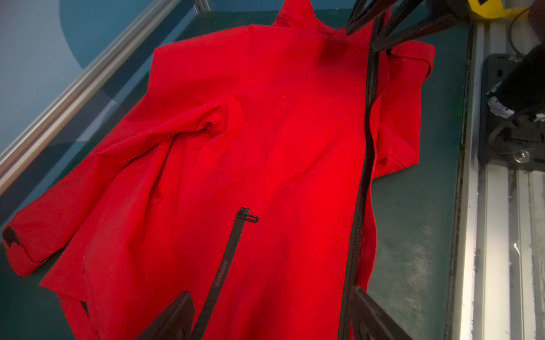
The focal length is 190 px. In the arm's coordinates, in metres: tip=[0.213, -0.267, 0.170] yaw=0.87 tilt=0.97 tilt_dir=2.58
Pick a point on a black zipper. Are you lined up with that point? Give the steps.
Black zipper: pixel (350, 273)
Where the gripper would land, going straight down: (292, 295)
Gap right in the image ~ 0.070 m
Gap up in the image ~ 0.020 m
Image right, in the arm's axes = (cos(yaw), sin(yaw)) = (cos(0.87), sin(0.87)) = (0.645, 0.764)
Image up, in the arm's axes = (-sin(yaw), cos(yaw)) = (-0.764, 0.645)
Move = gap right * image right + gap up * image up = 0.070 * (0.645, 0.764) + 0.020 * (-0.764, 0.645) = (0.030, 0.066) m
New position = tip + move = (0.213, -0.267) + (0.030, 0.066) = (0.243, -0.201) m
Length of the move = sqrt(0.030**2 + 0.066**2) = 0.072 m
Lined up (within 0.02 m)? 0.072 >= 0.02, so no
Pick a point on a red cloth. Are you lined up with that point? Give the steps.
Red cloth: pixel (243, 129)
Where the gripper would land, going straight down: (292, 295)
Gap right in the image ~ -0.065 m
Gap up in the image ~ 0.233 m
Image right, in the arm's axes = (cos(yaw), sin(yaw)) = (cos(0.87), sin(0.87)) = (0.645, 0.764)
Image up, in the arm's axes = (-sin(yaw), cos(yaw)) = (-0.764, 0.645)
Move = gap right * image right + gap up * image up = -0.065 * (0.645, 0.764) + 0.233 * (-0.764, 0.645) = (-0.220, 0.101) m
New position = tip + move = (0.213, -0.267) + (-0.220, 0.101) = (-0.007, -0.166) m
Length of the move = sqrt((-0.220)**2 + 0.101**2) = 0.242 m
Lined up (within 0.02 m)? 0.242 >= 0.02, so no
